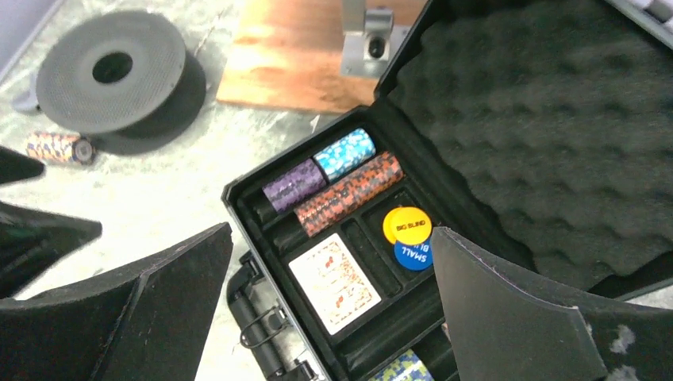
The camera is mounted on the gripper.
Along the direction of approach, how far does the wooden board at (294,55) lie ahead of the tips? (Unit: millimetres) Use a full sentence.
Along the gripper's pointing direction, the wooden board at (294,55) lies ahead of the fingertips by 398 millimetres.

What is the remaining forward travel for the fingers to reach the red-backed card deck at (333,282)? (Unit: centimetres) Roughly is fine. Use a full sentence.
The approach-axis offset between the TCP and the red-backed card deck at (333,282) is 9 centimetres.

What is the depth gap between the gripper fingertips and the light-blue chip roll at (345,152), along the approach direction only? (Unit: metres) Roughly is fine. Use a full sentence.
For the fingertips to be even with the light-blue chip roll at (345,152), the arm must advance 0.22 metres.

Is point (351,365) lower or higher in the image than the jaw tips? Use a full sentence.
In the image, point (351,365) appears lower than the jaw tips.

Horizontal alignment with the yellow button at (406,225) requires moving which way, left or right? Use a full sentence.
To reach the yellow button at (406,225), the hand has to go right.

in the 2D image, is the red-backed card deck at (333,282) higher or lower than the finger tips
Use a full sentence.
In the 2D image, the red-backed card deck at (333,282) appears lower than the finger tips.

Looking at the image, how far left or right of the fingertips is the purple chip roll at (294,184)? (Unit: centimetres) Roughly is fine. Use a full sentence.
The arm's lateral step to align the jaws with the purple chip roll at (294,184) is 5 centimetres to the left.

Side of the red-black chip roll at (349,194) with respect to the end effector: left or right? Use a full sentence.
The red-black chip roll at (349,194) lies to the gripper's right.

